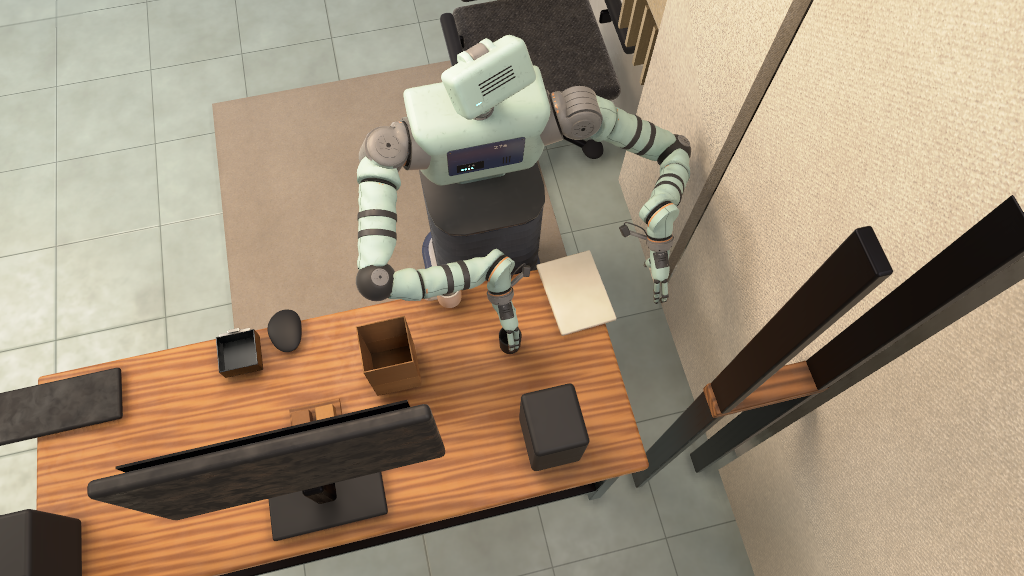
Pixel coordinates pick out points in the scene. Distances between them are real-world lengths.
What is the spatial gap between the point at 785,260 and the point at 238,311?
2.026 meters

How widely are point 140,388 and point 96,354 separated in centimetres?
98.6

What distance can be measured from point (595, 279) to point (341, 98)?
66.83 inches

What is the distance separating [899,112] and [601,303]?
3.276 ft

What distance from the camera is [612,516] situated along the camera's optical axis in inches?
99.26

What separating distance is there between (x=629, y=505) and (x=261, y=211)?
71.50 inches

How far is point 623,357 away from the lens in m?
2.747

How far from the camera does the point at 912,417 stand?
127.2 cm

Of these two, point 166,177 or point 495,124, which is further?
point 166,177

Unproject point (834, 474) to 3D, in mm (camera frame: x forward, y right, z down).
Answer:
(1591, 697, 403)

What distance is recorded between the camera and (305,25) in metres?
3.356

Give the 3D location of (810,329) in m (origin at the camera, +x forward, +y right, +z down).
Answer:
(1.101, 0.446, 0.062)

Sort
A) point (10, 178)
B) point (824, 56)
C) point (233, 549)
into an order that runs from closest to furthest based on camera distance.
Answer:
1. point (824, 56)
2. point (233, 549)
3. point (10, 178)

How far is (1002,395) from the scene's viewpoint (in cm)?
105.1

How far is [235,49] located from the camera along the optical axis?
329.7cm

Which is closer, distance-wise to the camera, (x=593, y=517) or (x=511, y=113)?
(x=511, y=113)

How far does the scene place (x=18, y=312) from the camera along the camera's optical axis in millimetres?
2790

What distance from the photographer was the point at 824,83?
4.322ft

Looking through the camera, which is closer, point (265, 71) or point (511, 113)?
point (511, 113)

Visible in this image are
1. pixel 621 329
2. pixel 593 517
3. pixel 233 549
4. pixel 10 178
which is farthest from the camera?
pixel 10 178

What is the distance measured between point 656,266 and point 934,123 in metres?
0.754

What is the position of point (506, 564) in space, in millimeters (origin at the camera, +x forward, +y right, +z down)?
(2456, -18, 922)

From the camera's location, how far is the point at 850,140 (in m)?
1.277
